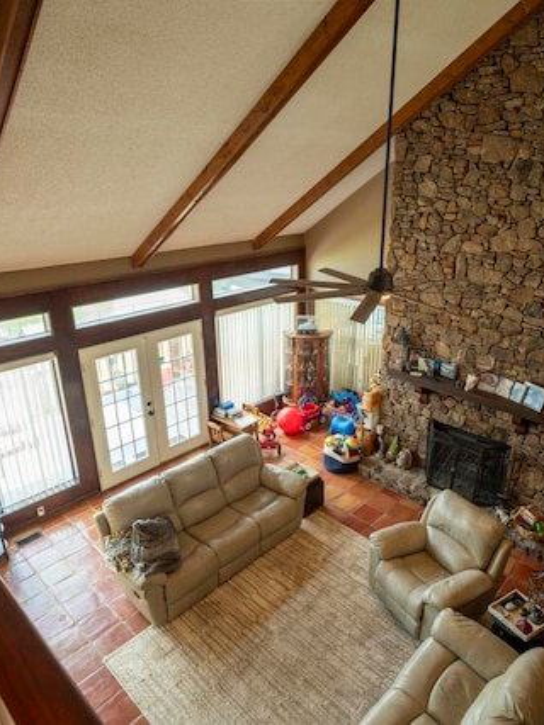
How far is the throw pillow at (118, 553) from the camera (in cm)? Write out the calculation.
Endpoints: (119, 532), (122, 573)
True size ≈ 34.6 cm
Apparent size = √((122 - 119)² + (573 - 532)²) = 41 px
Focal length ≈ 500 px
Distance = focal length · true size / apparent size = 500 · 34.6 / 41 = 422.0 cm
